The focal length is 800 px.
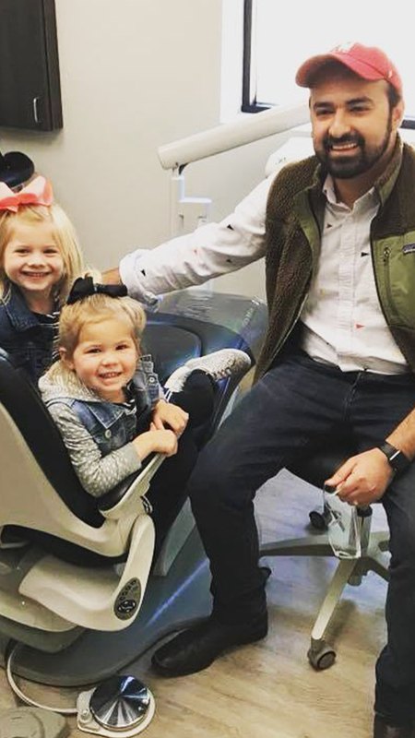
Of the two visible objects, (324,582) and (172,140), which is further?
(172,140)

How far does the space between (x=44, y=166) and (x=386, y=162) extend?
1.75 meters

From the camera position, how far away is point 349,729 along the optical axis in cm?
153

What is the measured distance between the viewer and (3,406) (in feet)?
3.95

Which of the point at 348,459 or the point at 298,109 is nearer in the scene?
the point at 348,459

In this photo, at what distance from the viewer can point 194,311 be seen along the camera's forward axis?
2170 millimetres

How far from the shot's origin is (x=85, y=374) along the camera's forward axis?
1356 millimetres

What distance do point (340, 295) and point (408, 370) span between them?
202 mm

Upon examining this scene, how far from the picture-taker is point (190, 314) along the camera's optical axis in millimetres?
2146

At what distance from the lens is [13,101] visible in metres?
2.82

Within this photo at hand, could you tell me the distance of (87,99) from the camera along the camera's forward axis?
2.77 meters

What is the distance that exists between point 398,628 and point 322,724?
285 millimetres

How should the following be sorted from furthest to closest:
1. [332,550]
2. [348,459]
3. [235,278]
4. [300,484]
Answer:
[235,278] → [300,484] → [332,550] → [348,459]

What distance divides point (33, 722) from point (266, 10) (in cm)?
220

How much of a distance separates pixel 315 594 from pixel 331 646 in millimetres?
164

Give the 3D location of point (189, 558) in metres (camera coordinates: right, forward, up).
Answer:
(-0.04, 1.94, -0.46)

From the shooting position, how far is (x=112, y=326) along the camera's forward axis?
1.36m

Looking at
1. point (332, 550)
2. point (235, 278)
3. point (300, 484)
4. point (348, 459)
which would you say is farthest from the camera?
point (235, 278)

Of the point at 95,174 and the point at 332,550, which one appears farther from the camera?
the point at 95,174

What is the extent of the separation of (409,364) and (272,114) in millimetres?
807

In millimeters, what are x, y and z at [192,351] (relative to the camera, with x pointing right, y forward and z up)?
(-37, 1922, 41)

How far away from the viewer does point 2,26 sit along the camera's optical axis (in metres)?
2.73

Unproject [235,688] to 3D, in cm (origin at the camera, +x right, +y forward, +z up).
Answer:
(6, 162, -65)
